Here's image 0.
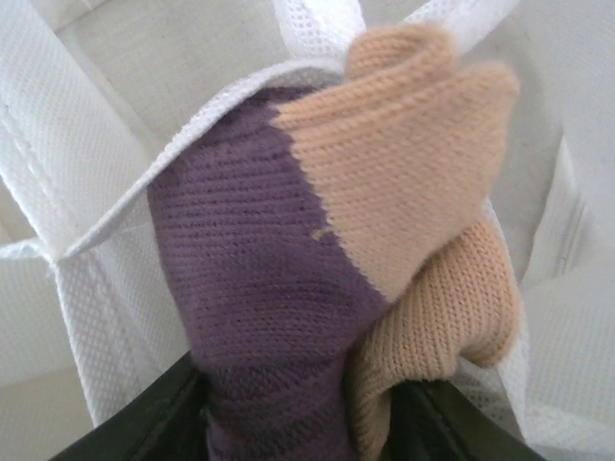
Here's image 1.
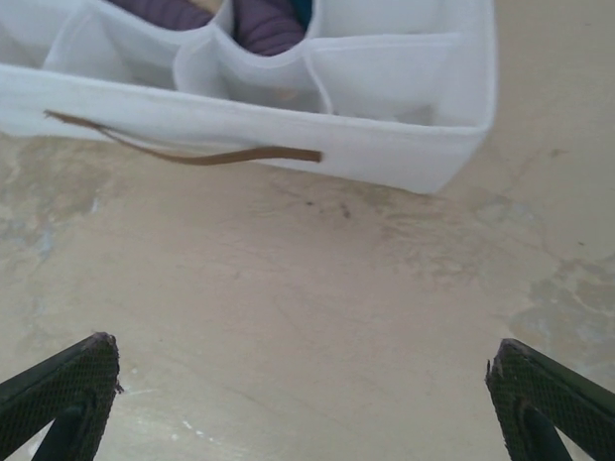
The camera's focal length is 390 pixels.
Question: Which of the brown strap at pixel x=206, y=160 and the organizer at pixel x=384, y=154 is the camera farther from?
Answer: the brown strap

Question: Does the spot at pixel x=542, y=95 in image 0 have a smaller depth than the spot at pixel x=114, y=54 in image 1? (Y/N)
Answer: Y

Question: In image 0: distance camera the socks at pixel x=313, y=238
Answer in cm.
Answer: 6.4 centimeters

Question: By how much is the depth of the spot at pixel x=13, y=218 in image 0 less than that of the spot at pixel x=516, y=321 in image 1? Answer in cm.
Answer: 12.9 centimeters

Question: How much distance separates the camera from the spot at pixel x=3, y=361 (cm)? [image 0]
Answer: 13.7 centimeters

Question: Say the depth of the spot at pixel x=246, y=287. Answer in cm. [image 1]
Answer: 26.7 centimeters

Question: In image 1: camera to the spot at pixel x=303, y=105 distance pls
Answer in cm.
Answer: 25.4 centimeters

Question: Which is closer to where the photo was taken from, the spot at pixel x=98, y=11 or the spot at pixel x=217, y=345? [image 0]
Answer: the spot at pixel x=217, y=345

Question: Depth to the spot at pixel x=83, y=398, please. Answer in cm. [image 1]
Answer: 8.1 centimeters

